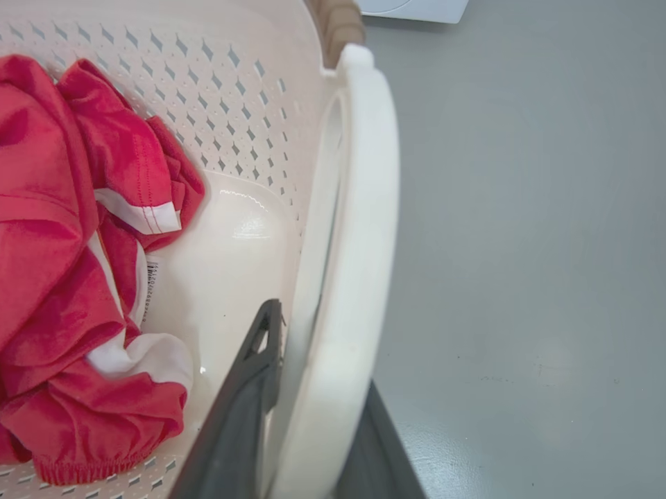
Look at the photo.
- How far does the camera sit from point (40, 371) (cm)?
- Somewhere near 12.7 cm.
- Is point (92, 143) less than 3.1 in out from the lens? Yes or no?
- No
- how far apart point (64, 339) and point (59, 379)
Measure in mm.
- 18 mm
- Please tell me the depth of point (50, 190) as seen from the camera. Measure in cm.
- Roughly 13.1 cm from the viewpoint.
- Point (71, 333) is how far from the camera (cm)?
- Around 13.1 cm.
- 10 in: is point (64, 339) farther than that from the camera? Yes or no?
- No
